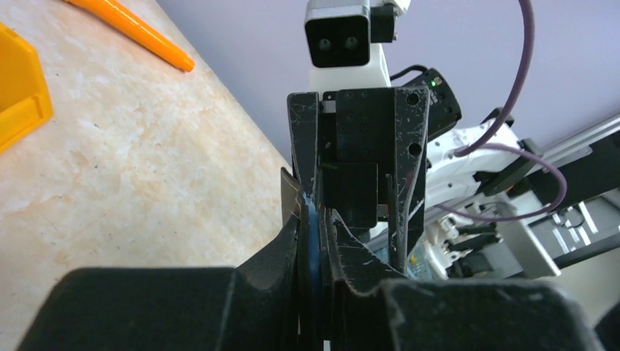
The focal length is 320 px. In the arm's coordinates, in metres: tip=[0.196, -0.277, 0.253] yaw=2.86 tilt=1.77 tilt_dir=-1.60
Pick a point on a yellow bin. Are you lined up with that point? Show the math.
Yellow bin: at (26, 112)
Where the gripper would land, going straight down: below the picture
Gap right in the picture ≈ -0.160 m
Gap up in the picture ≈ 0.141 m
Picture right, in the arm's axes = (cos(yaw), sin(yaw)) = (cos(2.86), sin(2.86)) = (-0.961, 0.278)
Picture up, in the arm's axes = (-sin(yaw), cos(yaw)) = (-0.278, -0.961)
Move = gap right · picture right + gap up · picture up = -0.160 · (-0.961, 0.278) + 0.141 · (-0.278, -0.961) = (0.115, -0.180) m
New position = tip + move = (0.196, -0.277) + (0.115, -0.180) = (0.311, -0.457) m
Length of the move = √(0.115² + (-0.180)²) = 0.214 m
Lined up (within 0.02 m)? 0.214 ≥ 0.02, so no
